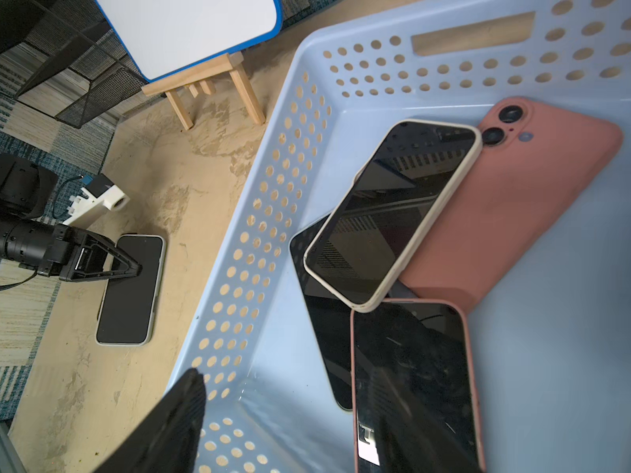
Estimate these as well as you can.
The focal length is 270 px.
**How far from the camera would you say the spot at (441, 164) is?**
It's roughly 21.4 centimeters from the lens.

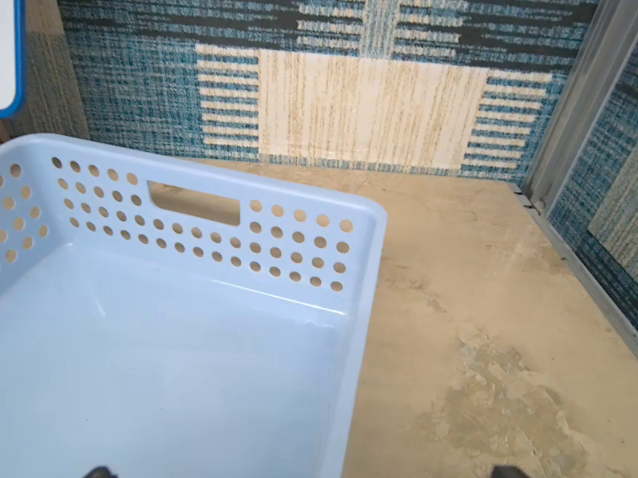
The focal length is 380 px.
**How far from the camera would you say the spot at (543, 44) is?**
It's roughly 45.1 centimeters from the lens.

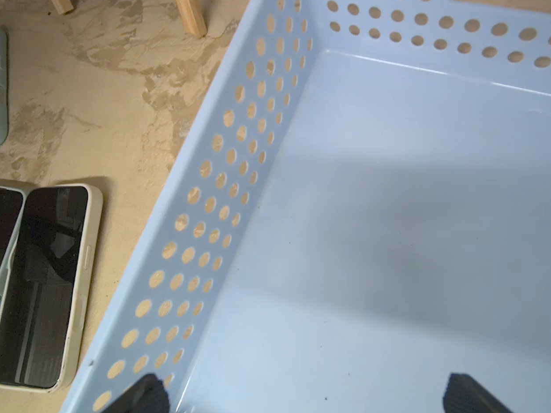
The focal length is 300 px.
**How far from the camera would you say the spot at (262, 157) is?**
It's roughly 21.3 centimeters from the lens.

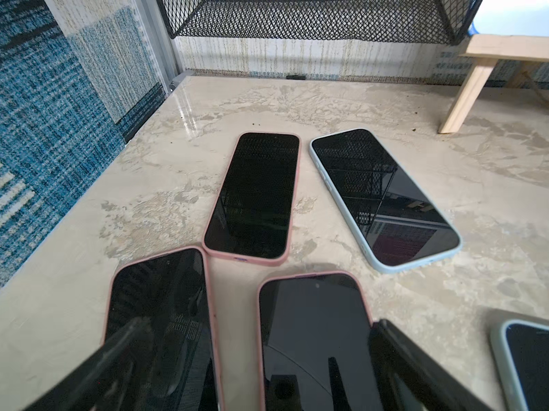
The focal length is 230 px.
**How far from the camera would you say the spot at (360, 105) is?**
It's roughly 30.1 centimeters from the lens.

